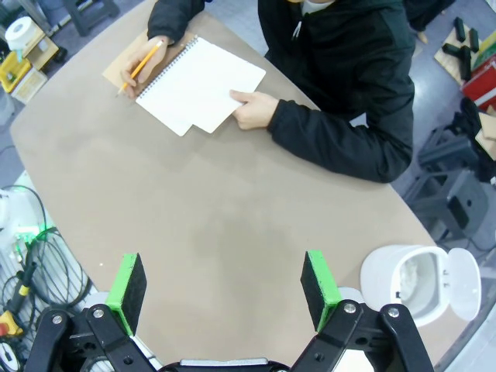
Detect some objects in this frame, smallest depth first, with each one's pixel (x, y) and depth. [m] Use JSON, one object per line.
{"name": "black plastic part", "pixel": [46, 346], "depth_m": 0.062}
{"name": "gray plastic stool", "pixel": [451, 205], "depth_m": 1.025}
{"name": "gray plastic stool", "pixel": [445, 150], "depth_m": 1.221}
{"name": "gray plastic stool", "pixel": [83, 21], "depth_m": 1.468}
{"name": "black plastic part", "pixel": [465, 67], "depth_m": 1.518}
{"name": "black plastic part", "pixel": [449, 49], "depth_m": 1.549}
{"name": "black plastic part", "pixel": [459, 26], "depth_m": 1.593}

